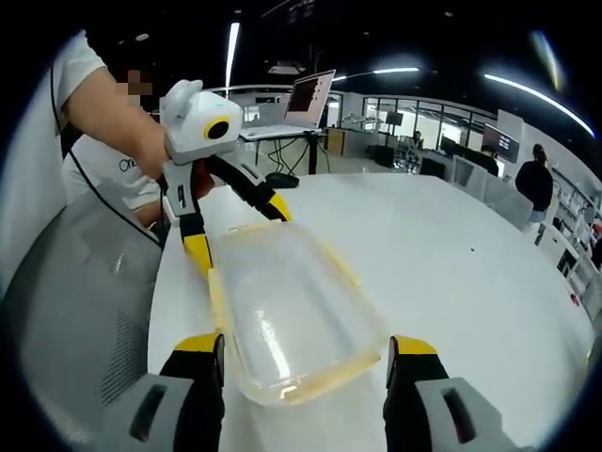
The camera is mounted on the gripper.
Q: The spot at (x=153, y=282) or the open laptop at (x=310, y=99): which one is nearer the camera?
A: The spot at (x=153, y=282)
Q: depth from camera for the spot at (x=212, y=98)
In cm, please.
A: Around 14 cm
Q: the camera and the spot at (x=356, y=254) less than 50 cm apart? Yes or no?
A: Yes
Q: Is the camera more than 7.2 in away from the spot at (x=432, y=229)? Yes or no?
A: Yes
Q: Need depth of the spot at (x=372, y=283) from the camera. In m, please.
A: Around 0.25 m
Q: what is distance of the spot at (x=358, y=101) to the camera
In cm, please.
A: Around 504 cm
